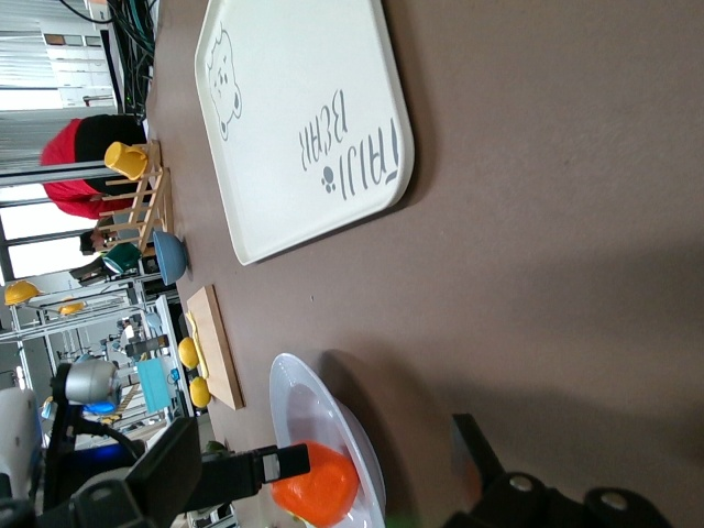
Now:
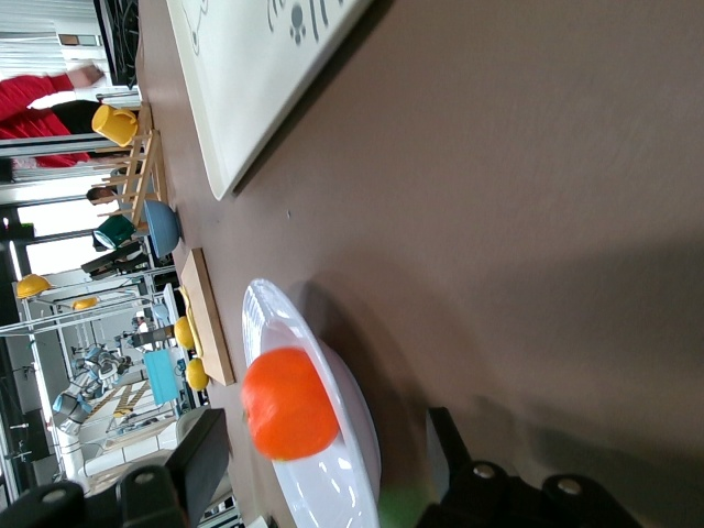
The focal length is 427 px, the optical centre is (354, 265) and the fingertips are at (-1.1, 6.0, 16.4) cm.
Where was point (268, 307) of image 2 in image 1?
[295, 376]
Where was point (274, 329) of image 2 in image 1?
[300, 393]
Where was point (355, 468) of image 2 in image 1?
[373, 514]
